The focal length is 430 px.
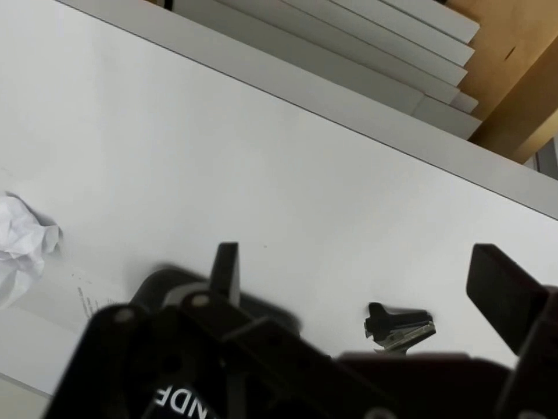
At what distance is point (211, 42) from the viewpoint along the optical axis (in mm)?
276

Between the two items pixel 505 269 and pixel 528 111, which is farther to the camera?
pixel 528 111

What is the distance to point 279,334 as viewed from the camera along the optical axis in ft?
0.31

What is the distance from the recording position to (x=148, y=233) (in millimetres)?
419

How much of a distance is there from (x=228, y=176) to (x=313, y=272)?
117 millimetres

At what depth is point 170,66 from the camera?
26.9 centimetres

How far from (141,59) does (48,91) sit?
0.10 meters

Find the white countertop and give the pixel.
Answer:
[245,175]

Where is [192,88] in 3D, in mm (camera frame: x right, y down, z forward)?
(-56, -79, 276)

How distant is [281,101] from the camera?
264mm

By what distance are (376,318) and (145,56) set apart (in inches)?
10.75

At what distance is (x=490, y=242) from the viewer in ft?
0.96

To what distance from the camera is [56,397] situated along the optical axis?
0.08 m

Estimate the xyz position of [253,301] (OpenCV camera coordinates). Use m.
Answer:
(-0.027, 0.094, 0.435)

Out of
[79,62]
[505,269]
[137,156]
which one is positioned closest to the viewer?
[505,269]

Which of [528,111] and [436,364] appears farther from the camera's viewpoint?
[528,111]

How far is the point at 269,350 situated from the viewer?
0.291 feet

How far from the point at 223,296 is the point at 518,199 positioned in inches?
8.87
